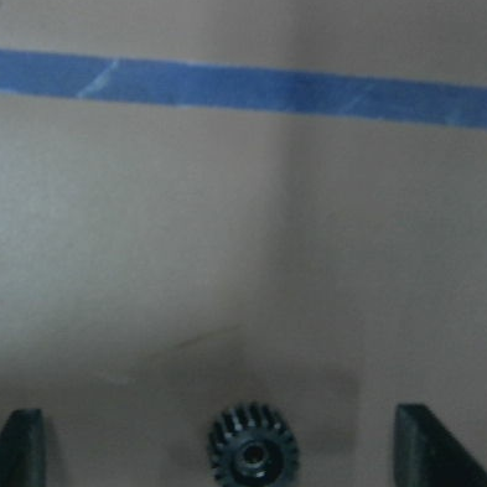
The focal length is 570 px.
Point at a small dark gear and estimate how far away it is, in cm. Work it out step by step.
Pixel: (254, 451)
Endpoints: (211, 459), (295, 443)
Apparent size = √((295 - 211)² + (459 - 443)²) = 86 px
Real size ≈ 2.2 cm
Distance from the camera = focal length · real size / apparent size = 570 · 2.2 / 86 = 14.6 cm
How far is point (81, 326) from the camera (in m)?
0.144
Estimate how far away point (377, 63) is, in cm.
14.1
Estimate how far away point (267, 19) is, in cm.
13.8
